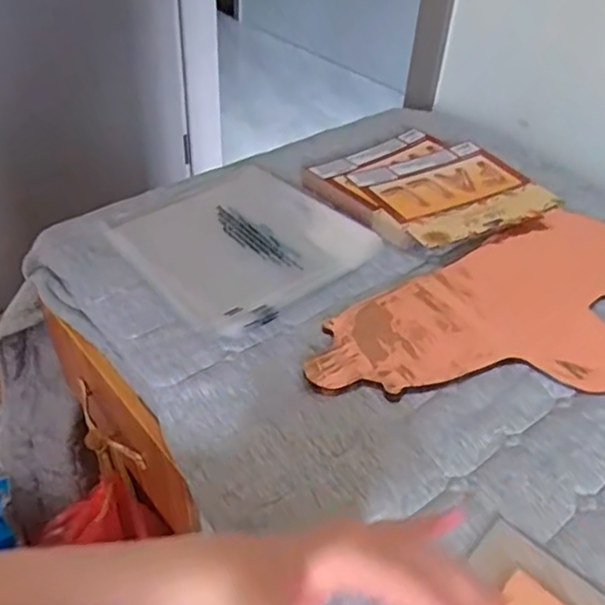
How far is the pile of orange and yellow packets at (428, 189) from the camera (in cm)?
72.3
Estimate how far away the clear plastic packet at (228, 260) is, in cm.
63.7
